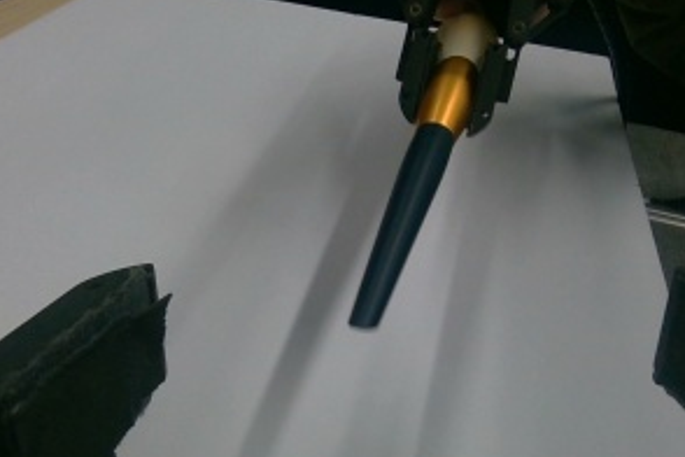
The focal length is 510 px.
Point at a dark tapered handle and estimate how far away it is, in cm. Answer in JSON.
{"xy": [427, 159], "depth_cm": 19.9}
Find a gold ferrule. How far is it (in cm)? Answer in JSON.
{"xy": [448, 103], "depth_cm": 20.7}
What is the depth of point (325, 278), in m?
0.267
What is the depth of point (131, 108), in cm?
35.7
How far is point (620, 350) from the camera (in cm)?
25.4
